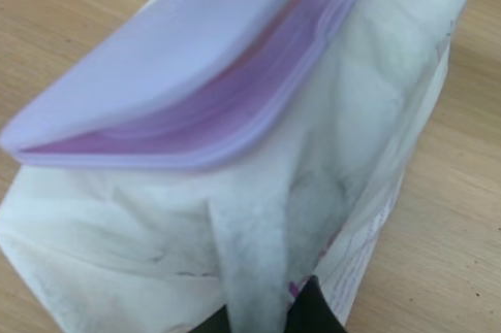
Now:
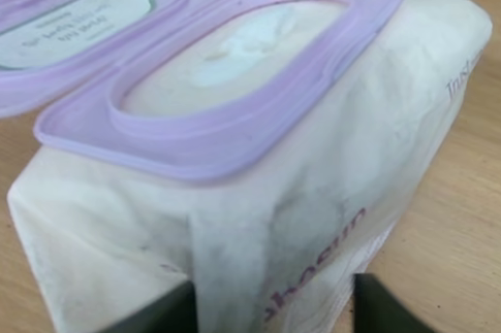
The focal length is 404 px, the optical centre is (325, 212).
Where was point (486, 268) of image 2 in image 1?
[459, 262]
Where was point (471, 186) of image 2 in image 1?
[447, 178]
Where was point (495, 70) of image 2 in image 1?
[474, 64]
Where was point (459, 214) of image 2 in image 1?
[434, 207]
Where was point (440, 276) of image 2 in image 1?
[413, 269]
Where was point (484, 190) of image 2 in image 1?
[460, 183]
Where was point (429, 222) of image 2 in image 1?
[403, 214]
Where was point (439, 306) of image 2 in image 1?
[411, 300]
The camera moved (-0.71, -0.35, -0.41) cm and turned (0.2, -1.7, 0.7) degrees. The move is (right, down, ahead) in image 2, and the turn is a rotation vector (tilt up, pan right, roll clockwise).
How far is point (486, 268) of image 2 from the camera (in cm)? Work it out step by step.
Match in image 1: (459, 262)
Lens distortion: small
Corrected for the turn = (459, 262) rotated by (-0.2, 1.7, -0.7) degrees = (473, 262)
Shift in x = 473 - 486 = -13 px
Pixels from centre = 473 - 325 = 148 px
Depth = (focal length · move right - pixels from centre · move ahead) / shift = (404 · (-0.71) - 148 · (-0.41)) / (-13) = (-286.84 - (-60.68)) / (-13) = -226.16 / (-13) = 17.4 cm
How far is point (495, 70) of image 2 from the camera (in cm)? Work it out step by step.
Match in image 1: (474, 64)
Lens distortion: small
Corrected for the turn = (474, 64) rotated by (-0.2, 1.7, -0.7) degrees = (486, 62)
Shift in x = 486 - 495 = -9 px, too small to triangulate
Depth by eye ≈ 23.3 cm
